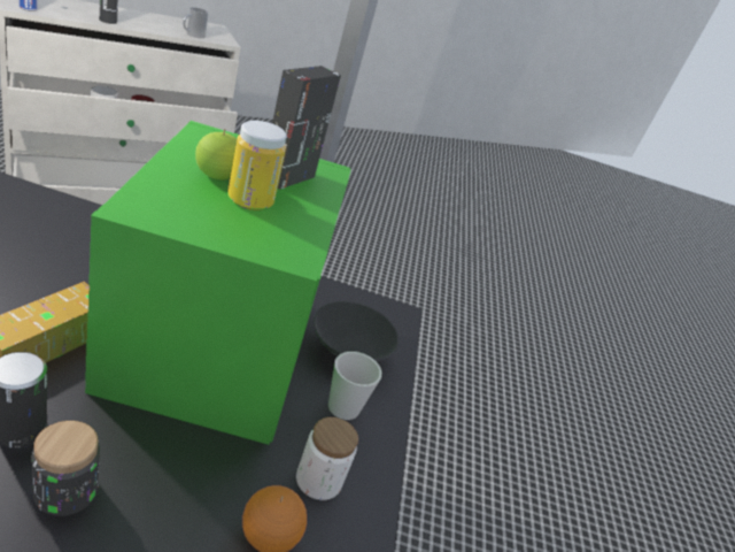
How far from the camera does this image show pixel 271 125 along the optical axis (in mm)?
851

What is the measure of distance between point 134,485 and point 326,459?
0.26m

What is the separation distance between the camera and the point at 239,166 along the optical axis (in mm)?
835

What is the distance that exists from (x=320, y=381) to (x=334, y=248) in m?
1.81

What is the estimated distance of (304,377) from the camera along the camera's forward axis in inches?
42.65

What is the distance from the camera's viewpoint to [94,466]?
0.74 metres

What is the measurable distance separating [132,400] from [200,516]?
0.22 meters

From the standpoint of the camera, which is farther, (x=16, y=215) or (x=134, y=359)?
(x=16, y=215)

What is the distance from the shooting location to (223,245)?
778 mm

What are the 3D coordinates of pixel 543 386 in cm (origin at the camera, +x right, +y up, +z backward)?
(70.1, -44.1, -245.8)

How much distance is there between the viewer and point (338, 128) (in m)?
2.89

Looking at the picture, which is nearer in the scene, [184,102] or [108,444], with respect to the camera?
[108,444]

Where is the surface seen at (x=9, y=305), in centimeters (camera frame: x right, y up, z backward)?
(-61.3, -5.0, -102.0)

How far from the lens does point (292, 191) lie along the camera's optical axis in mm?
953

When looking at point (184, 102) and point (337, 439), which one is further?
point (184, 102)

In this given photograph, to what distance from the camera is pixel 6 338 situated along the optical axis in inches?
34.41

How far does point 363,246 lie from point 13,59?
163.2cm
